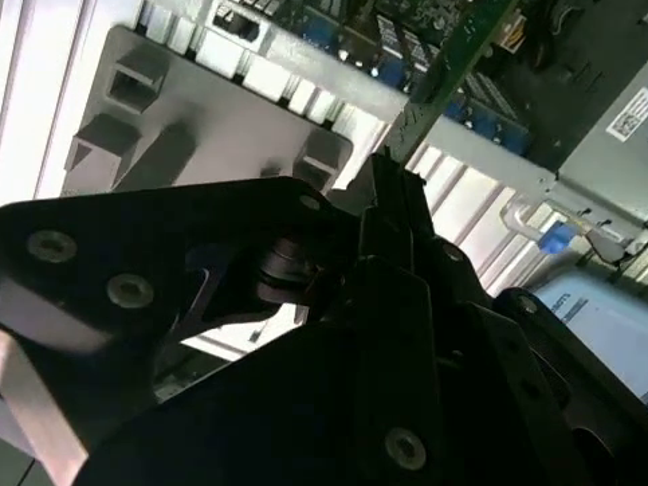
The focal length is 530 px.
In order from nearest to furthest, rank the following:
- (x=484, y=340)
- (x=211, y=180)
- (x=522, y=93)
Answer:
1. (x=484, y=340)
2. (x=522, y=93)
3. (x=211, y=180)

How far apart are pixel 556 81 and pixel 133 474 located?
0.315 metres

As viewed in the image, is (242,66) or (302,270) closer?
(302,270)

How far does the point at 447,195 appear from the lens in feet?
1.529

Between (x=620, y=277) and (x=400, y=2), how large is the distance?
1.126 ft

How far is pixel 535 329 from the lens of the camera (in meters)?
0.115

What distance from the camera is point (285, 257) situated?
0.112 m

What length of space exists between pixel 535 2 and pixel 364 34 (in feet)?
0.514

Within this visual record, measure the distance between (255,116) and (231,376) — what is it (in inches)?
14.82

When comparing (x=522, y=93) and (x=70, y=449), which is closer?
(x=70, y=449)

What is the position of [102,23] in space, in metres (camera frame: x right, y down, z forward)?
(-0.166, -0.165, 0.399)

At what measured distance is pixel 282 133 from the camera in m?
0.435

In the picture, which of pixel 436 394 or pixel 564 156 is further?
pixel 564 156

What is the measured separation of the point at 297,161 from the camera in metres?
0.441

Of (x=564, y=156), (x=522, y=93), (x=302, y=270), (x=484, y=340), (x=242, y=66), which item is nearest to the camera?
(x=484, y=340)

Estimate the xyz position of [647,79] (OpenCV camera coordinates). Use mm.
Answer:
(153, -77, 237)

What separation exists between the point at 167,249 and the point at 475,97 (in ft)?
0.832

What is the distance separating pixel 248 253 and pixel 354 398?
4.5 centimetres

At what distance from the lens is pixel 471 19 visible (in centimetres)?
16.3

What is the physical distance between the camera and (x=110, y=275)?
77mm

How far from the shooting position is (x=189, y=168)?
0.457m

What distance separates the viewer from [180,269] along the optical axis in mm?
84

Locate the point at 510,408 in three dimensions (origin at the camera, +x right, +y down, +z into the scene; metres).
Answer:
(0.028, 0.025, 0.079)
